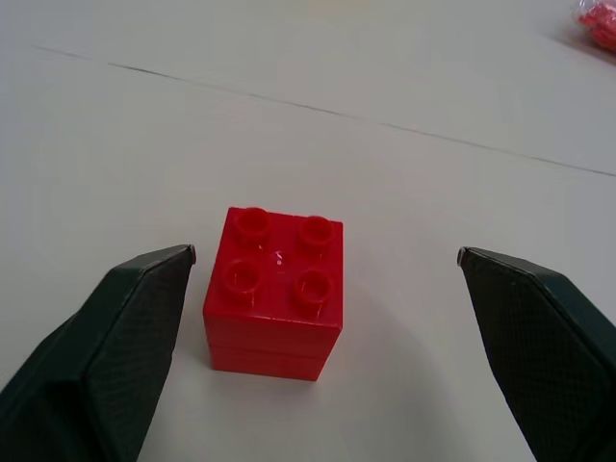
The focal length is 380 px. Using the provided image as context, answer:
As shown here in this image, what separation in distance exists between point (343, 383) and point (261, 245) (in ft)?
0.16

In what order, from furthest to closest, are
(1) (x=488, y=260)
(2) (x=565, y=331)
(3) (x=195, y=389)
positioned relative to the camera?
(3) (x=195, y=389), (1) (x=488, y=260), (2) (x=565, y=331)

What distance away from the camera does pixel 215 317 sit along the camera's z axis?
8.8 cm

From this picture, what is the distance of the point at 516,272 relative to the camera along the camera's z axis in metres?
0.07

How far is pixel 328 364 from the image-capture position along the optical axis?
0.377 feet

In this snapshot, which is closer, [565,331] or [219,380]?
[565,331]

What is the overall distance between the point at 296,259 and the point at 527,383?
0.06 m

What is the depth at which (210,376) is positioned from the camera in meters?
0.11

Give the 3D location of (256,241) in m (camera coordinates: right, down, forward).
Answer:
(-0.012, 0.003, 0.098)

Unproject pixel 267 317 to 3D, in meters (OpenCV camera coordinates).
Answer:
(-0.009, 0.020, 0.088)

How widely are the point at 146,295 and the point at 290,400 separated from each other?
5.9 centimetres

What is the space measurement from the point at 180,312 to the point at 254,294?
0.056ft

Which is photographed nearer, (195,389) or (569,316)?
(569,316)

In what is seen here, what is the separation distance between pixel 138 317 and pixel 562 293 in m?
0.07

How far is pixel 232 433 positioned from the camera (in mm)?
100

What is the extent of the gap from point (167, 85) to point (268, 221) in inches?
5.71

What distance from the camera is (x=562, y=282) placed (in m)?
0.07

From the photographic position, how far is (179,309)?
0.09 metres

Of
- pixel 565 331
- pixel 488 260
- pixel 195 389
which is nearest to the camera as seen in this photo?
pixel 565 331

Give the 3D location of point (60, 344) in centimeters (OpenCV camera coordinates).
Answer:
(-3.6, 1.7, 5.6)

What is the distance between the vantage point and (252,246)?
9.9 centimetres

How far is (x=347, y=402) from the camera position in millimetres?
108
